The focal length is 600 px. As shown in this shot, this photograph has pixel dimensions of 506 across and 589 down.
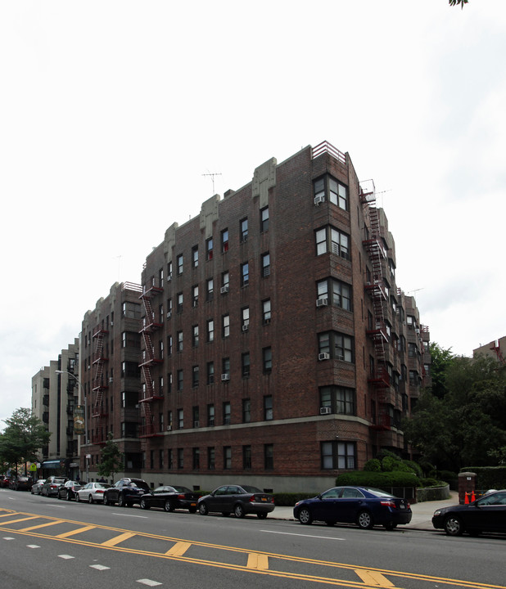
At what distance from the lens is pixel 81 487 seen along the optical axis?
4147 cm

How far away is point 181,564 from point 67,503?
28726 mm

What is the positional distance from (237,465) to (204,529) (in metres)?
20.9

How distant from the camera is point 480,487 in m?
31.2

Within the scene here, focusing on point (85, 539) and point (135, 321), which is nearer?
point (85, 539)

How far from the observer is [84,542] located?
15.6 m

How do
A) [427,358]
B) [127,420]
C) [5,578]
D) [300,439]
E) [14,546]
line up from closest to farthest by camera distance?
[5,578]
[14,546]
[300,439]
[127,420]
[427,358]

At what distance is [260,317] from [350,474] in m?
12.2

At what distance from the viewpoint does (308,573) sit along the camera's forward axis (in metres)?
10.8

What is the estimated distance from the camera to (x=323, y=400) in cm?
3403

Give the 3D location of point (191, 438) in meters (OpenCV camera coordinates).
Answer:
(-4.65, 10.87, 45.38)

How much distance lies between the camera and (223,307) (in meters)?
43.1

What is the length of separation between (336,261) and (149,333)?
23.9 m

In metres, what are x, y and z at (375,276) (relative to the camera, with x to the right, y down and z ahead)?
(8.77, -1.32, 43.22)

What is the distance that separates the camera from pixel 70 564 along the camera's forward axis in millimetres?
12070

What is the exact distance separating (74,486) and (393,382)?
25.5m

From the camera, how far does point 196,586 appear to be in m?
9.77

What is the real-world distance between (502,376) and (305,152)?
22259 millimetres

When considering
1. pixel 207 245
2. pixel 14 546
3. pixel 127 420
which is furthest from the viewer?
pixel 127 420

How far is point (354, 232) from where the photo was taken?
3828 centimetres

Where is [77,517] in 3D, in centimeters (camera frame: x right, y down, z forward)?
(-703, 893, 2416)

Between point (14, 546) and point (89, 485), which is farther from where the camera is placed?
point (89, 485)

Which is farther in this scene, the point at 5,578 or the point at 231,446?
the point at 231,446
